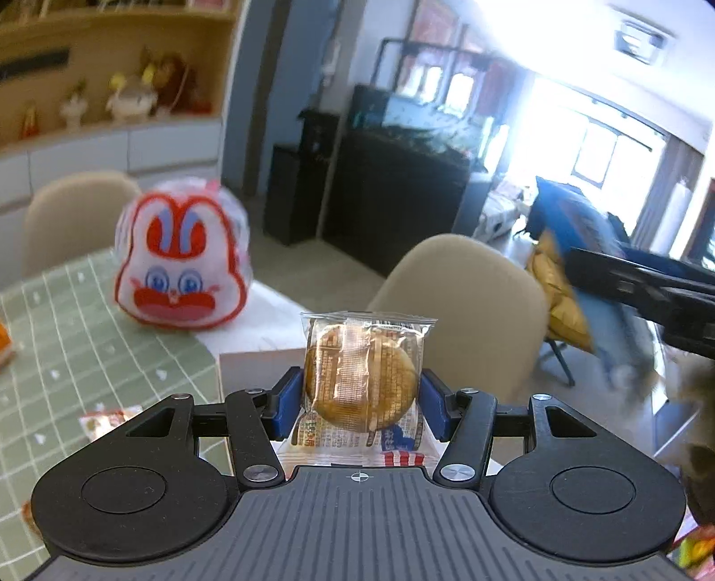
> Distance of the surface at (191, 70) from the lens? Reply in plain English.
The surface at (191, 70) lies at roughly 45.3 inches from the camera.
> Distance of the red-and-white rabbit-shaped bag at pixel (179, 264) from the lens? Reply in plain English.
The red-and-white rabbit-shaped bag at pixel (179, 264) lies at roughly 15.5 inches from the camera.
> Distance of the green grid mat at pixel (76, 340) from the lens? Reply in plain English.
The green grid mat at pixel (76, 340) lies at roughly 14.3 inches from the camera.
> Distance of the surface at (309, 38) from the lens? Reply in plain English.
The surface at (309, 38) lies at roughly 85.6 inches from the camera.
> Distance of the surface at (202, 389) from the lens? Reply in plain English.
The surface at (202, 389) lies at roughly 14.8 inches from the camera.
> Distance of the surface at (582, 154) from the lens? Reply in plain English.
The surface at (582, 154) lies at roughly 124.2 inches from the camera.
